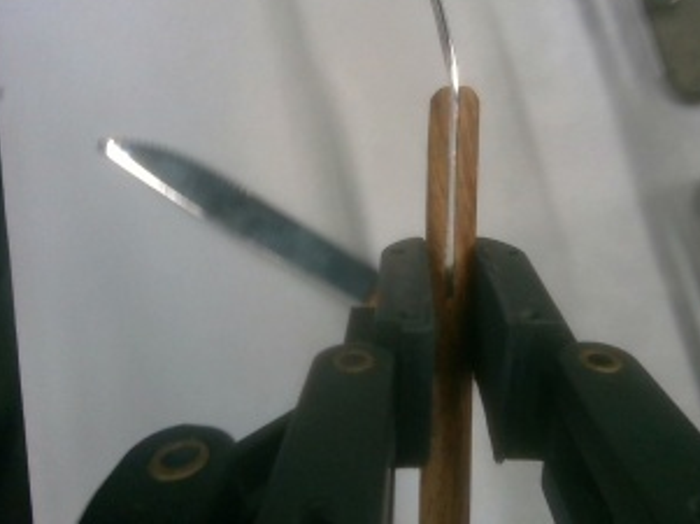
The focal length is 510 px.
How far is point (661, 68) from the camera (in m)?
0.20
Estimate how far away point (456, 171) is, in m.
0.09
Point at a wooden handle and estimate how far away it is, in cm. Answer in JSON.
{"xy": [447, 469], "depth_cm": 8.9}
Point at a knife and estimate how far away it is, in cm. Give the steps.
Location: (217, 201)
Edges: (228, 232), (250, 194)
Span in the image = sqrt((250 - 228)**2 + (232 - 194)**2) = 44 px
Real span ~ 1.5 cm
Distance from the camera = focal length * real span / span in the image = 510 * 1.5 / 44 = 17.4 cm
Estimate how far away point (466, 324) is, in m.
0.09
